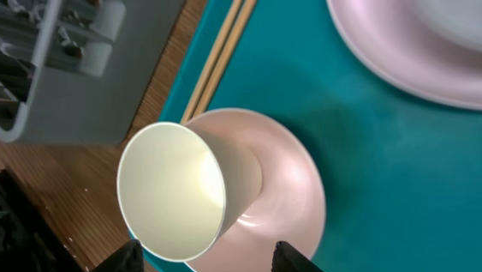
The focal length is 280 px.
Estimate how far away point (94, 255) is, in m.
0.321
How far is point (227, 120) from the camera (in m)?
0.180
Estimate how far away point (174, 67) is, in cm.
25.4
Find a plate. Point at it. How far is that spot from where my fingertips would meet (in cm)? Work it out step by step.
Where the fingertips would meet: at (205, 255), depth ≈ 9.5 cm
Plate: at (432, 68), depth ≈ 15.6 cm
Forward = object depth − fingertip depth = 15.6 − 9.5 = 6.1 cm
Right of the fingertips ≈ 12.8 cm
Down from the fingertips ≈ -8.3 cm
Straight-line distance = √(forward² + right² + down²) = √(6.1² + 12.8² + (-8.3)²) = 16.4 cm
